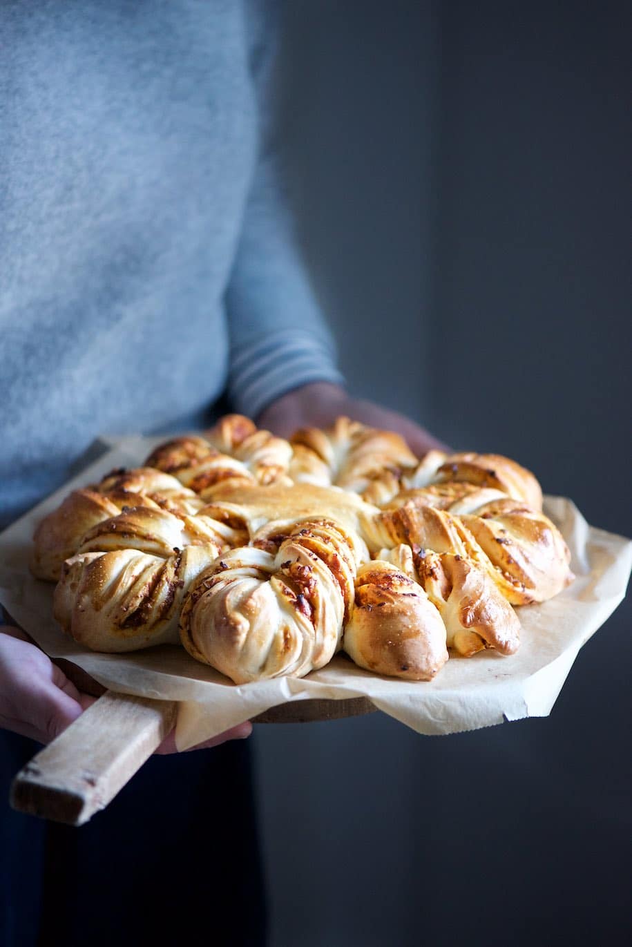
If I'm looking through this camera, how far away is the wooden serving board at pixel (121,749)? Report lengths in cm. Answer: The camera is 70.6 centimetres from the wooden serving board at pixel (121,749).
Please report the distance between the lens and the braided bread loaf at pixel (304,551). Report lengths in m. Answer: About 0.799 metres from the camera.
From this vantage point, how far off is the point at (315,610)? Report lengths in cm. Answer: 77.1 centimetres or so.
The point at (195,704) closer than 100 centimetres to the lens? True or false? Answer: true
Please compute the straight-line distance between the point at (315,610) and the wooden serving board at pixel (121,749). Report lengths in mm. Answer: It's about 135 millimetres.
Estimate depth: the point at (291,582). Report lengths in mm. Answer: It's roughly 780 millimetres from the lens.
